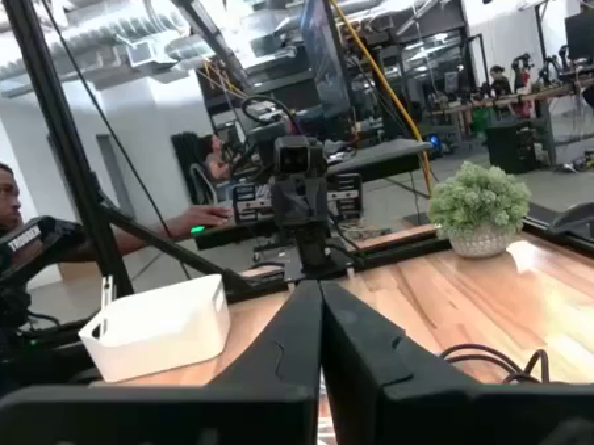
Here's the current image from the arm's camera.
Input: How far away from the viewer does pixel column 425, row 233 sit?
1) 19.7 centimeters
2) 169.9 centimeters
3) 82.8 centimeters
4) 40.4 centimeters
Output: 3)
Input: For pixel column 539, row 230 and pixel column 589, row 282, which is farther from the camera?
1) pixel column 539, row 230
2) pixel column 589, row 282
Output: 1)
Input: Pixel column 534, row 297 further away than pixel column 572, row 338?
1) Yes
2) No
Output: 1)
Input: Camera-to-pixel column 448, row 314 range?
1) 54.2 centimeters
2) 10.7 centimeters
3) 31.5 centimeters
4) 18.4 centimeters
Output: 1)
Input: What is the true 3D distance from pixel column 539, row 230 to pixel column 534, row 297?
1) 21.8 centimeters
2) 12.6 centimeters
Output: 1)
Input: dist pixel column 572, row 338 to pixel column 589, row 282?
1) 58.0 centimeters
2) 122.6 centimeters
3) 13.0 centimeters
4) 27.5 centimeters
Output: 3)
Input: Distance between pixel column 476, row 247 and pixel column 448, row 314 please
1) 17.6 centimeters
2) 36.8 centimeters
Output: 1)
